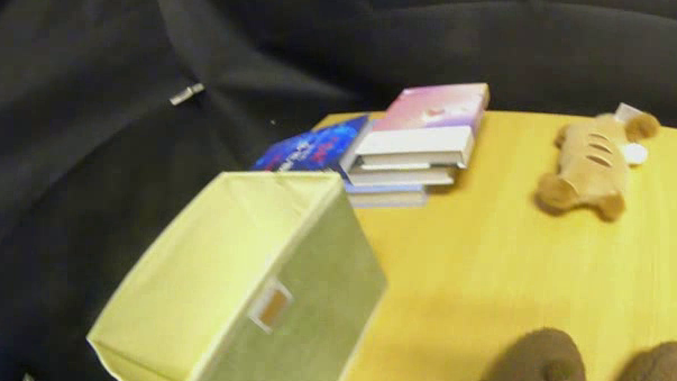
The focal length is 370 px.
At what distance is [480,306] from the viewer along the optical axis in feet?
1.167

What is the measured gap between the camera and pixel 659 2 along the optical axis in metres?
0.397

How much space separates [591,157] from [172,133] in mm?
1047

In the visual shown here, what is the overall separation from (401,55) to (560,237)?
0.607 meters

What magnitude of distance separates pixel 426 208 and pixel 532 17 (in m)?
0.477

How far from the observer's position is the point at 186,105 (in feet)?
3.439

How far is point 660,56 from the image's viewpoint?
0.456 m

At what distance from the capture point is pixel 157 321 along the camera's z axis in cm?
38.2

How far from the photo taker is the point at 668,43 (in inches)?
16.97

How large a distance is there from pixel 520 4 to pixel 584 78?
21.9 cm

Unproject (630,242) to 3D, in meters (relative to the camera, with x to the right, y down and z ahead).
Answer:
(0.337, 0.059, 0.328)

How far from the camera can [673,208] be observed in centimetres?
33.5

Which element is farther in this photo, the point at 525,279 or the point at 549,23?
the point at 549,23

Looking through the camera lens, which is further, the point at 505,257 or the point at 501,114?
the point at 501,114

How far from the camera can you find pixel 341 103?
1.003m

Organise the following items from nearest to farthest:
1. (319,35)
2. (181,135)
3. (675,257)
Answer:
1. (675,257)
2. (319,35)
3. (181,135)

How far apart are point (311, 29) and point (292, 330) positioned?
0.827 metres

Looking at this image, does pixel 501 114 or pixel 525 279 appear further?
pixel 501 114

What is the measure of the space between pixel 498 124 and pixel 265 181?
1.612ft

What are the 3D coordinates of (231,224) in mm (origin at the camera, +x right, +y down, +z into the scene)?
(-142, 44, 471)

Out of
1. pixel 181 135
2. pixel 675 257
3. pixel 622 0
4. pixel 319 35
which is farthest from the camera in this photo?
pixel 181 135

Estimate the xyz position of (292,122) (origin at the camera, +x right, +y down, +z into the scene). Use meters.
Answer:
(-0.152, -0.243, 1.132)

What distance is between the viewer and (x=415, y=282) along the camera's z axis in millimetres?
427
